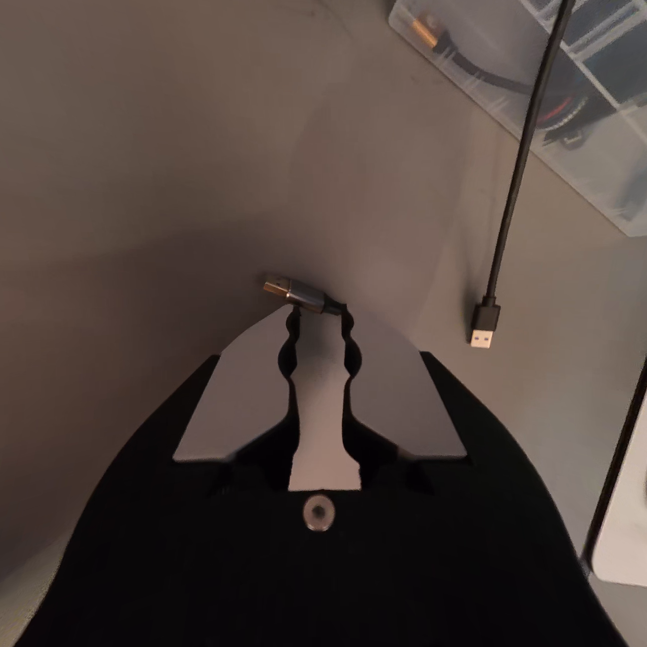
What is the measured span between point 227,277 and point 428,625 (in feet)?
0.46

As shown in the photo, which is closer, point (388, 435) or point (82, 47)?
point (388, 435)

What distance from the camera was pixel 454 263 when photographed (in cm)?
18.7

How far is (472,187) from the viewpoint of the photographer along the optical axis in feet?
0.61

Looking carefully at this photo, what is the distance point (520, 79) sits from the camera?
15.7 centimetres

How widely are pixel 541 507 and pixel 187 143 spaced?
184mm

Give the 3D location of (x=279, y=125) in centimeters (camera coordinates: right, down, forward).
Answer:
(-2.3, -10.6, 14.6)

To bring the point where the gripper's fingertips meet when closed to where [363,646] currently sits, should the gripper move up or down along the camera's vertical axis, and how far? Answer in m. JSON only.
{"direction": "down", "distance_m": 0.050}

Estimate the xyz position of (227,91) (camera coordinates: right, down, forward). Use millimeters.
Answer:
(-48, -117, 137)

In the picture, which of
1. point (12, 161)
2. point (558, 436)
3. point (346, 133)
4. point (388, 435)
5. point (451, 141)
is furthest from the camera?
point (558, 436)

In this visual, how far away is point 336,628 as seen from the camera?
3.8 centimetres

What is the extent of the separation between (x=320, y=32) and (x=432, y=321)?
17.9 centimetres

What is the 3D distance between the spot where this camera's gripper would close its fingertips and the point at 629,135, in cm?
21.0

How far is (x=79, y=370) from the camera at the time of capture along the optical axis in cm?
12.6

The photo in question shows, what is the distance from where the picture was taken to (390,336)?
10.5 cm

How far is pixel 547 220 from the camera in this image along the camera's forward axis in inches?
8.30

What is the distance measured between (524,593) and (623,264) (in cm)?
32.5

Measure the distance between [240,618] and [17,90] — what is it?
0.20 m

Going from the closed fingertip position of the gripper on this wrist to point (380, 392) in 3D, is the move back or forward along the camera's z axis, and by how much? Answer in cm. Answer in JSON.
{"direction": "back", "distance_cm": 6.5}

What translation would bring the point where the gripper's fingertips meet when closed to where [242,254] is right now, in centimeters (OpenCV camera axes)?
(-4.2, -3.0, -0.1)

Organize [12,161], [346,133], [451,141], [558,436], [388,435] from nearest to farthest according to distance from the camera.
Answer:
[388,435], [12,161], [346,133], [451,141], [558,436]

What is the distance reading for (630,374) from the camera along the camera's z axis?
257 mm

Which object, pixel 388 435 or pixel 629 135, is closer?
pixel 388 435

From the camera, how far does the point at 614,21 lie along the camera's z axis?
0.387 ft

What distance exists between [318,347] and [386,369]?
0.08 meters

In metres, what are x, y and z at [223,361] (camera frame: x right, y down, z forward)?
(-0.034, 0.013, 0.092)

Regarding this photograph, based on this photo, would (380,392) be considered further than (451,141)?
No
